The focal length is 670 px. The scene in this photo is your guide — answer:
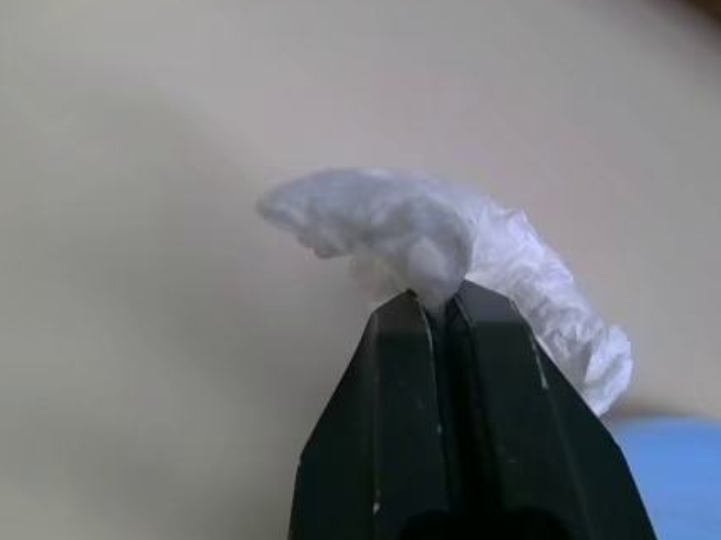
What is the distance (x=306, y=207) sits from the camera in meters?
0.101

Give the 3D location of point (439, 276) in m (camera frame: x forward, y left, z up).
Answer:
(0.090, -0.011, -0.001)

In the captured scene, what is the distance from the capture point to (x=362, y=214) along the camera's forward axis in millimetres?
97

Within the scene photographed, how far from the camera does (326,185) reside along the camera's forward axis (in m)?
0.102

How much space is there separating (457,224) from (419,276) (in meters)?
0.012

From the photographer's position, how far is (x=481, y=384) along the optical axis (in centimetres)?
6.8

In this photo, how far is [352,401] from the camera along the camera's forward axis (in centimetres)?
6.9

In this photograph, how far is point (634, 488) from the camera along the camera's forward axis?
6.2cm

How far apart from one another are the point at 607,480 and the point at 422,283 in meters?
0.036

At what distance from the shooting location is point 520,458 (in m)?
0.061

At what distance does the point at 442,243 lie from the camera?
0.094 metres

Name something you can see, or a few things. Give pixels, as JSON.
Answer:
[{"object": "crumpled white paper scrap", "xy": [481, 244]}]

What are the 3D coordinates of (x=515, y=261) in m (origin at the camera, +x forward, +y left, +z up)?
(0.105, -0.025, 0.001)

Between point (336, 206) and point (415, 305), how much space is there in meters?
0.024
